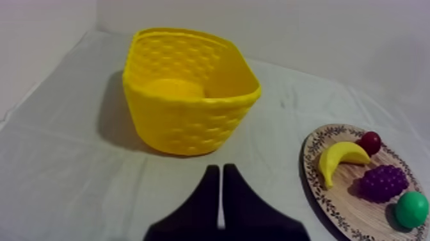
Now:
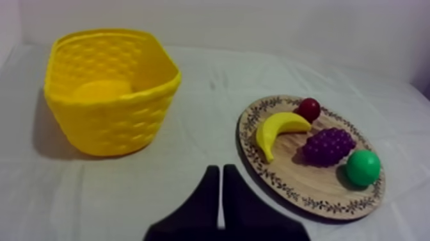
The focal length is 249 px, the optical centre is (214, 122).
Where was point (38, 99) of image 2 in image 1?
[107, 85]
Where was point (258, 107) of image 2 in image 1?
[323, 132]
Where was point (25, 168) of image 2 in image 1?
[85, 149]
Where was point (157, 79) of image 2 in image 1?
[234, 88]
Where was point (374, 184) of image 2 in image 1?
[418, 228]
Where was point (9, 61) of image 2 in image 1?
[81, 43]
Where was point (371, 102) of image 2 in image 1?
[427, 146]
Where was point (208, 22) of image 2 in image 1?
[284, 40]
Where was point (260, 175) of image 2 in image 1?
[317, 199]
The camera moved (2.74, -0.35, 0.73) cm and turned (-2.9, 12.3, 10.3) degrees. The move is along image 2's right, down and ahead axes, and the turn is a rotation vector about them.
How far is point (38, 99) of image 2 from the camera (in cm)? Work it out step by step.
Match in image 1: (107, 85)
Lens distortion: too large to triangulate
Estimated depth ≈ 39.0 cm
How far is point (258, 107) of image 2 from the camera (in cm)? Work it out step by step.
Match in image 1: (323, 132)
Lens distortion: too large to triangulate
Estimated depth ≈ 50.6 cm
